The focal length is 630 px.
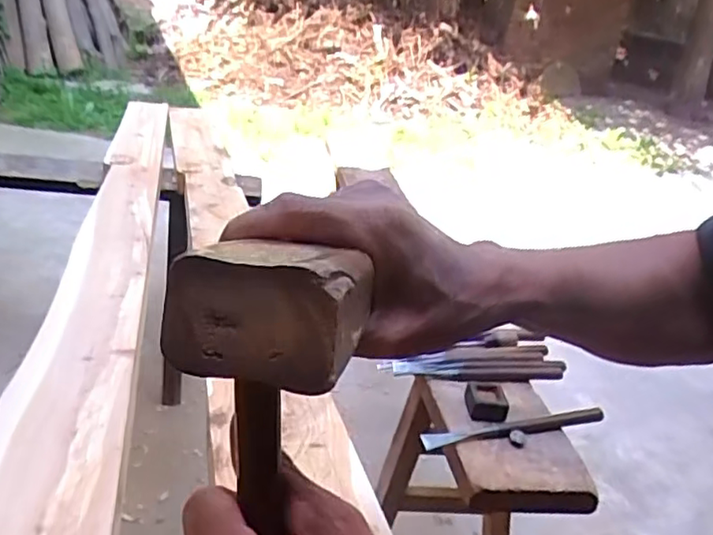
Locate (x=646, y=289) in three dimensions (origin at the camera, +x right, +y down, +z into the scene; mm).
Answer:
(181, 13, 413)

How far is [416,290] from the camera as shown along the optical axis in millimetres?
309

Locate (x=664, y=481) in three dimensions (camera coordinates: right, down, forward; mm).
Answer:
(717, 501, 1546)

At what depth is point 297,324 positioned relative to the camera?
21.0 centimetres

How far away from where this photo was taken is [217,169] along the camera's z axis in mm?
1332

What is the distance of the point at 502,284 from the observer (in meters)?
0.34

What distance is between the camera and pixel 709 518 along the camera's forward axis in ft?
4.72

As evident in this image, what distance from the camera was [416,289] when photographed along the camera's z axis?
0.31m

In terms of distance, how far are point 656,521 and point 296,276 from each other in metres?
1.52

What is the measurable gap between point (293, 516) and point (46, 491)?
326 millimetres

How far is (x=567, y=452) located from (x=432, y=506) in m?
0.32

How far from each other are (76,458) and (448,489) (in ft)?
2.19

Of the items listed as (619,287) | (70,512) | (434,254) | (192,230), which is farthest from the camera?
(192,230)

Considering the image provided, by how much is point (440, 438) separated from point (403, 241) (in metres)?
0.51

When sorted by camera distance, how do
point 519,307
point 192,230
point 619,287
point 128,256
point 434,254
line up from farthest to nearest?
1. point 192,230
2. point 128,256
3. point 619,287
4. point 519,307
5. point 434,254

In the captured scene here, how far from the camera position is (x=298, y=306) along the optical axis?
209 millimetres

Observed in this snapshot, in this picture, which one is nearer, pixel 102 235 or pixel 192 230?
pixel 102 235

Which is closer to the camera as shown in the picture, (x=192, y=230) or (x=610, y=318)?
(x=610, y=318)

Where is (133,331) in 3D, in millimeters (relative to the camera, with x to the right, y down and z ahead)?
(-258, 74, 706)

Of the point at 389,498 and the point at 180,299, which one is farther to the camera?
the point at 389,498

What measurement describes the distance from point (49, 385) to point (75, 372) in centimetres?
3.4

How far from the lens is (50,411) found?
21.94 inches

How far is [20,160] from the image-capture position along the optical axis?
4.375 ft
